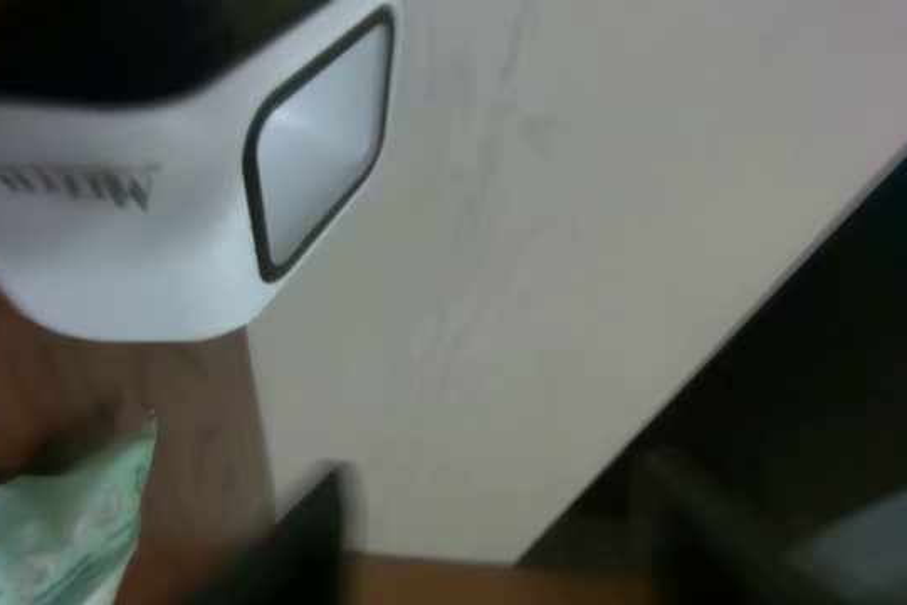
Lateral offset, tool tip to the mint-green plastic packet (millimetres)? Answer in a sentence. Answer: Relative to the jaws, the side-to-side position of the mint-green plastic packet is 128 mm left.
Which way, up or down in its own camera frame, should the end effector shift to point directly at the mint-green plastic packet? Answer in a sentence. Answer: To line up on the mint-green plastic packet, the camera view shows the gripper should go down.
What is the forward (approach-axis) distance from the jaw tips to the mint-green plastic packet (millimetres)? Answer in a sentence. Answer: In the pointing direction, the distance still to close between the jaws and the mint-green plastic packet is 42 mm.
